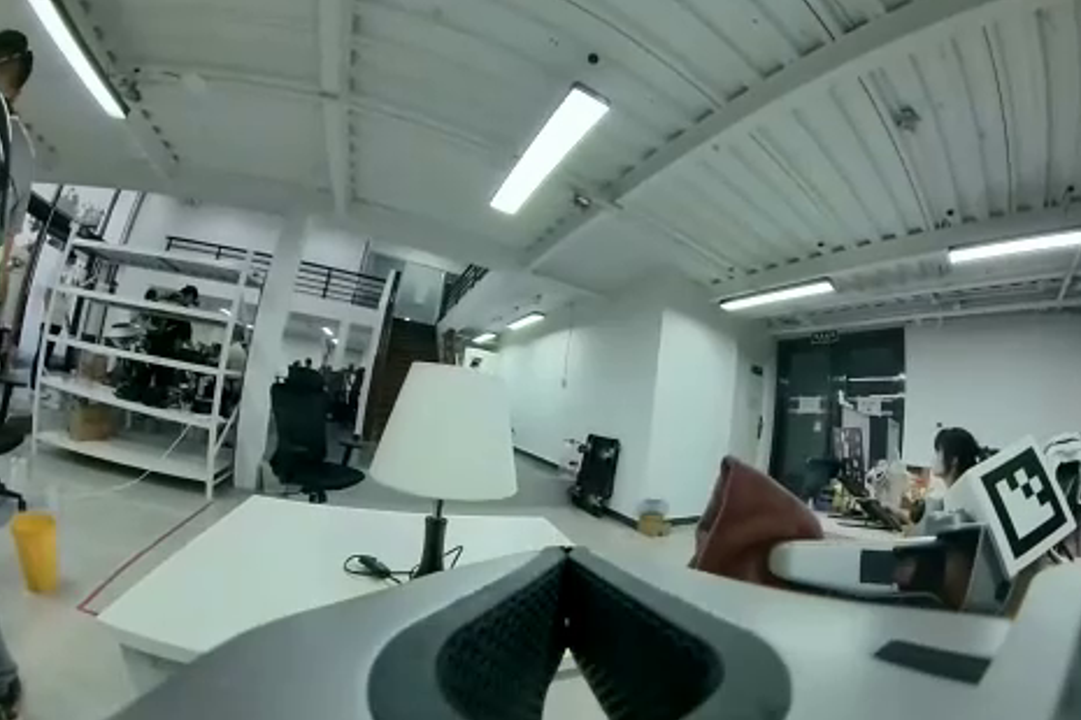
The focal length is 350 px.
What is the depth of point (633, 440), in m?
3.68
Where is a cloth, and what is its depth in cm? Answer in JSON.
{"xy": [752, 516], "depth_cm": 20.2}
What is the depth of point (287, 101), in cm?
166.4
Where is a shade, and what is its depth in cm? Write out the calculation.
Position in the image: (447, 442)
Edges: (440, 497), (461, 367)
Apparent span = √((461 − 440)² + (497 − 367)²) = 132 px
Physical span ≈ 17.5 cm
Depth = focal length × physical span / apparent span = 350 × 17.5 / 132 = 46.4 cm
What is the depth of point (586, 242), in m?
3.44
